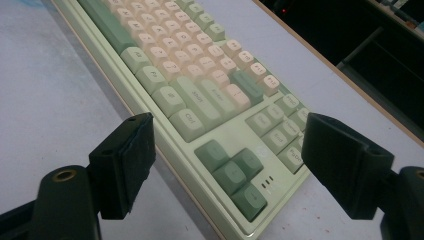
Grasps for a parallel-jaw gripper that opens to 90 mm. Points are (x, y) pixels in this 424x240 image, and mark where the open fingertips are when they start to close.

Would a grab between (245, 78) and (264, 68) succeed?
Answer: Yes

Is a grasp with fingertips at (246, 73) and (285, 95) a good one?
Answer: No

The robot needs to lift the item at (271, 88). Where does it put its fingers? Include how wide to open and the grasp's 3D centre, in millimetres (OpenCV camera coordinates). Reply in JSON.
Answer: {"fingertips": [[243, 82], [268, 68]], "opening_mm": 52, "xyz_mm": [46, -46, 222]}

